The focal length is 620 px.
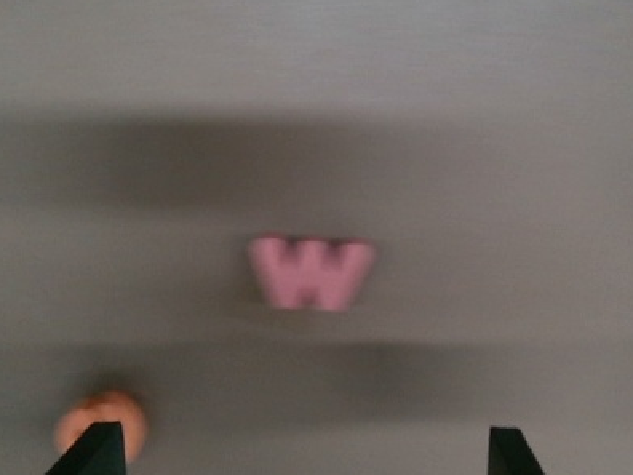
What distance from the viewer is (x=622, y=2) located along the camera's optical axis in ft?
0.629

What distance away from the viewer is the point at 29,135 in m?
0.199

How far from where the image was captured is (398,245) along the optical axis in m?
0.212

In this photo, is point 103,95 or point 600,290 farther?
point 600,290

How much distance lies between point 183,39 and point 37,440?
15.0cm

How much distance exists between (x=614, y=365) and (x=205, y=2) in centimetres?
19.2

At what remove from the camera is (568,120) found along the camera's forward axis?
20.1cm

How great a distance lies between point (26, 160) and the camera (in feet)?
0.661

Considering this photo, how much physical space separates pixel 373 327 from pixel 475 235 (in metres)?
0.048

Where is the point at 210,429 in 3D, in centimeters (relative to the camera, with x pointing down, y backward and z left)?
(6.9, -22.8, 3.8)

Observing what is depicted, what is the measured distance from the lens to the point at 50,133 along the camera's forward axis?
7.84 inches

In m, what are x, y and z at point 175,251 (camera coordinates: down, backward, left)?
(0.005, -0.210, 0.047)

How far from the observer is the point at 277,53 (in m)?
0.194

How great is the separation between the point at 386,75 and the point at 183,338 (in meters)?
0.113

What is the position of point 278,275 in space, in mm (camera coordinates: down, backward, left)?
(12, -206, 12)

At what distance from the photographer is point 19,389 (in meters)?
0.222

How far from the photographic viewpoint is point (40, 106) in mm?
197

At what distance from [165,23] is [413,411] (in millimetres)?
159

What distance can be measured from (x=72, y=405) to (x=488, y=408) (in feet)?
0.491
